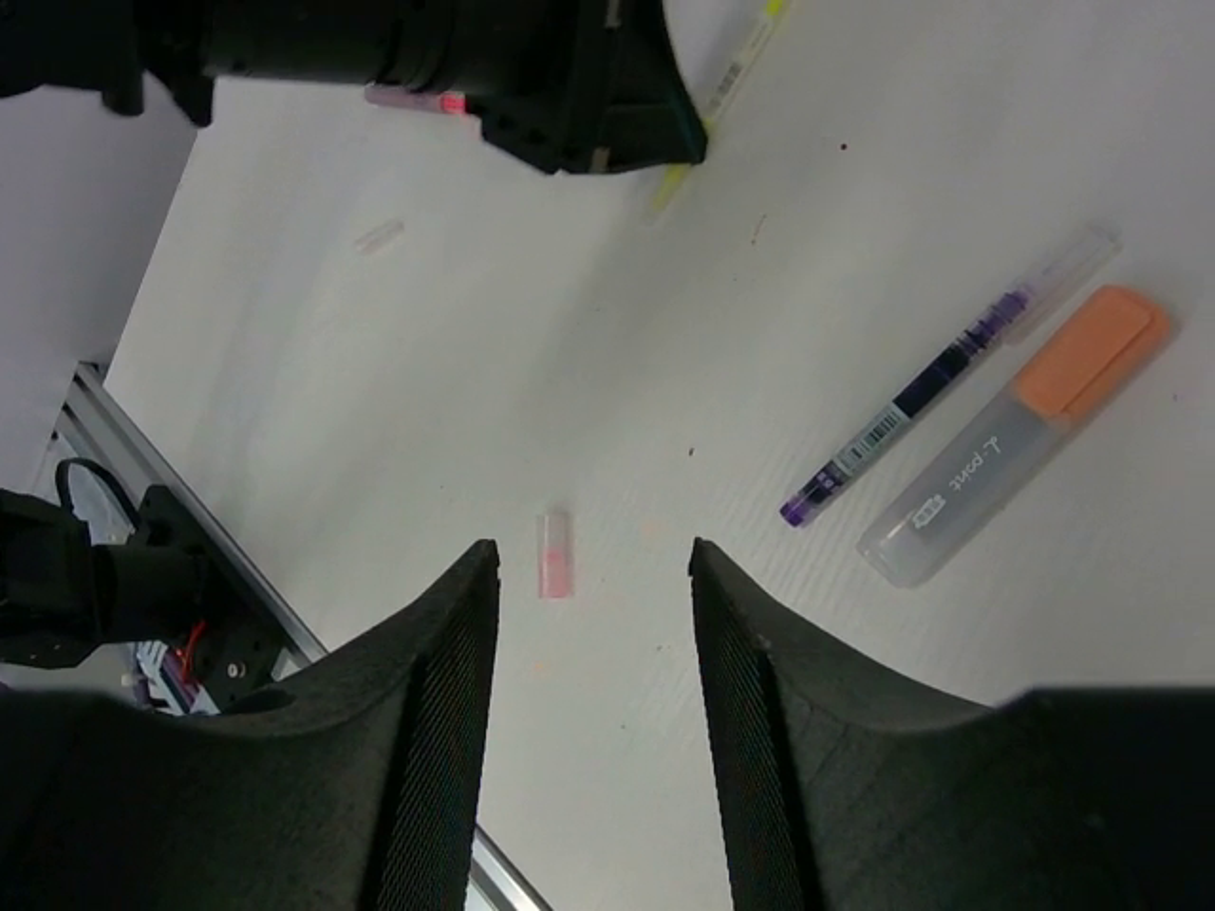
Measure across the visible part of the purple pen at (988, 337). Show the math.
True size ~ 14.2 cm
Edge pixels: (783, 514), (1110, 233)
Apparent size = sqrt((1110 - 783)**2 + (514 - 233)**2) = 431 px
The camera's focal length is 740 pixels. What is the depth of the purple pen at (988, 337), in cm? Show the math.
Distance = focal length * true size / apparent size = 740 * 14.2 / 431 = 24.4 cm
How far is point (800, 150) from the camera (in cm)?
30.4
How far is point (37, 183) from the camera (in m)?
0.593
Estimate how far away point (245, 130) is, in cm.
56.0
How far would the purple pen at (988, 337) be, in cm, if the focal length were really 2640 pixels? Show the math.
Distance = focal length * true size / apparent size = 2640 * 14.2 / 431 = 87.0 cm
